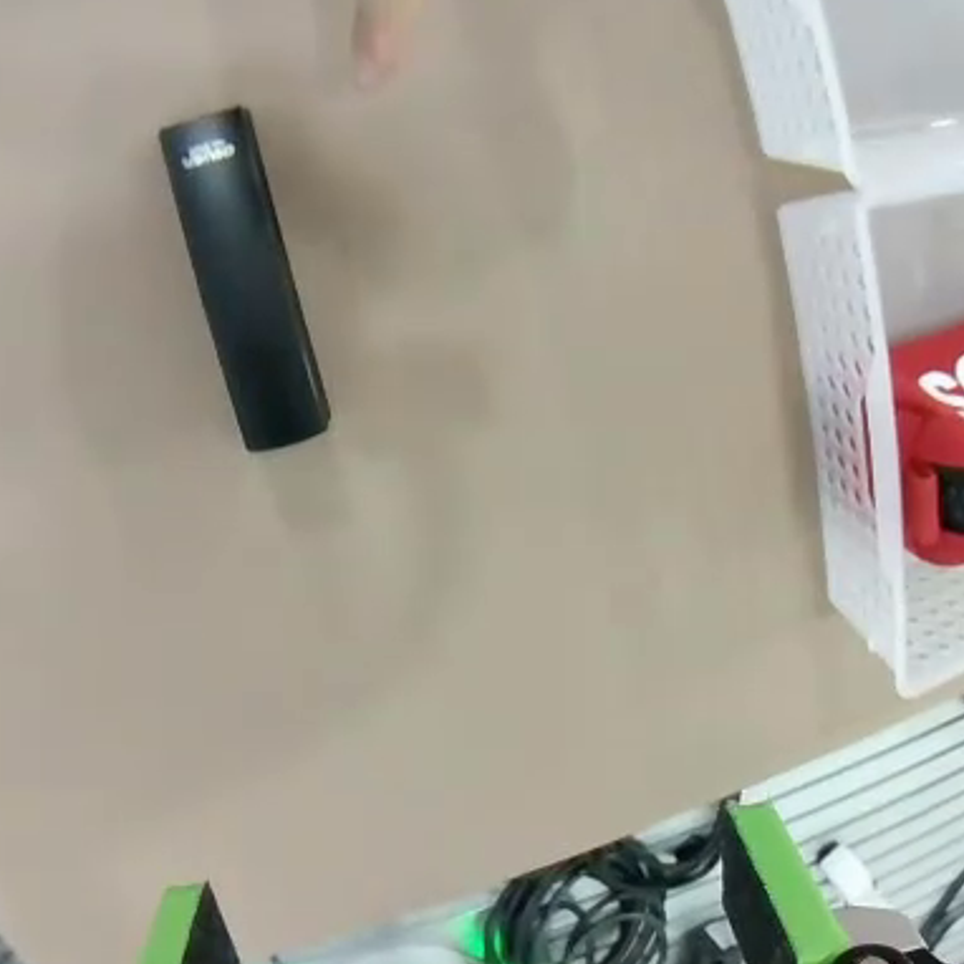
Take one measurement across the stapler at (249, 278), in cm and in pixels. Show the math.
Actual size ≈ 2.9 cm
Opposite edges: (200, 292), (291, 268)
Apparent size = sqrt((291 - 200)^2 + (292 - 268)^2) = 94 px
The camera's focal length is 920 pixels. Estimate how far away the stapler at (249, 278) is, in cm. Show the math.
Depth = focal length * actual size / apparent size = 920 * 2.9 / 94 = 28.4 cm
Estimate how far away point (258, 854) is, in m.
0.422
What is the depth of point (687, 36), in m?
0.299
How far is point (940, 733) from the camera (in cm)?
67.2
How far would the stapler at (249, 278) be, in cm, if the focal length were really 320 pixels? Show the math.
Depth = focal length * actual size / apparent size = 320 * 2.9 / 94 = 9.9 cm
